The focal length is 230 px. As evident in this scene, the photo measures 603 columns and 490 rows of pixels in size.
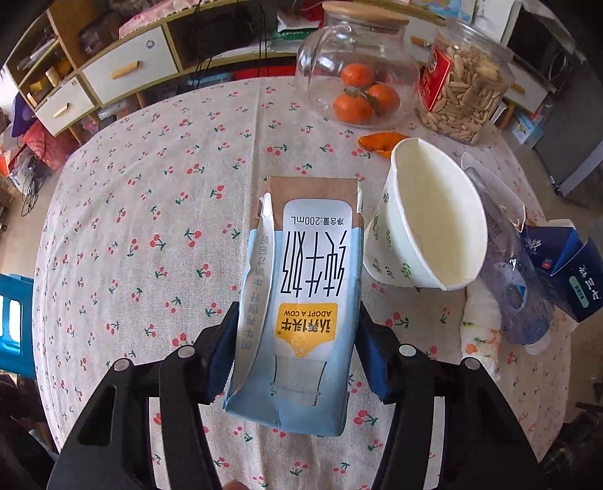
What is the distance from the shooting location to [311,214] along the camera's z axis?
0.107 metres

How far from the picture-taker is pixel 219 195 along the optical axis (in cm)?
18.5

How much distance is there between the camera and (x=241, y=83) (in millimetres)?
246

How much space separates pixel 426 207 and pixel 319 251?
56mm

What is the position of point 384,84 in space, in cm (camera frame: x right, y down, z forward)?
(8.9, -16.7, 17.9)

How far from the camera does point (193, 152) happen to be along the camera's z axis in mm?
205

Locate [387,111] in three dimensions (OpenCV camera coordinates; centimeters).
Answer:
(10.1, -15.3, 21.1)

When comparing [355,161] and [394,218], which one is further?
[355,161]

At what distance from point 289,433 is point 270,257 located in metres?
0.125

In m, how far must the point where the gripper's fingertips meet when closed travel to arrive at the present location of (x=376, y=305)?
0.064

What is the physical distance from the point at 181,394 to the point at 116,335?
158 millimetres

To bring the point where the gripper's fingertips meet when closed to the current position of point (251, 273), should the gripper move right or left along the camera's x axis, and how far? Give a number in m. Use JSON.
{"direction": "left", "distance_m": 0.020}

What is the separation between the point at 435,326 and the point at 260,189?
17.9 centimetres

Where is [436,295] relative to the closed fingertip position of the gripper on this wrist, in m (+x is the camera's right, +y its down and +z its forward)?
(0.111, 0.001, 0.027)

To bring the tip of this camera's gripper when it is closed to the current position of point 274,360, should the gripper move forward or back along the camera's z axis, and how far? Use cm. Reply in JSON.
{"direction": "back", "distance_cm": 4.6}

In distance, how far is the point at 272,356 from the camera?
0.086 m

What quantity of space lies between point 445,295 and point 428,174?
10.6 centimetres

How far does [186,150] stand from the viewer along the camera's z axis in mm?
206

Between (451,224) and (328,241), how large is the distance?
0.062 meters

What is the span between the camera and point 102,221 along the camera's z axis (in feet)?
0.606

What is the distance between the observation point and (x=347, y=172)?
19.6 cm

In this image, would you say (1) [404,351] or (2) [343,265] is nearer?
(1) [404,351]

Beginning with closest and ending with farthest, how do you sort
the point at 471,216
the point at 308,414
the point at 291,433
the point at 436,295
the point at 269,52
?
the point at 308,414 → the point at 471,216 → the point at 291,433 → the point at 436,295 → the point at 269,52

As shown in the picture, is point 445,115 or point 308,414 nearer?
point 308,414

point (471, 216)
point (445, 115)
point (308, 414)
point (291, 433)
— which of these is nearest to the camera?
point (308, 414)

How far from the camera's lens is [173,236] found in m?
0.175

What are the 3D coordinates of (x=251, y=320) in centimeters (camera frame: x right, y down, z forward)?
(-1.9, 3.0, 9.4)
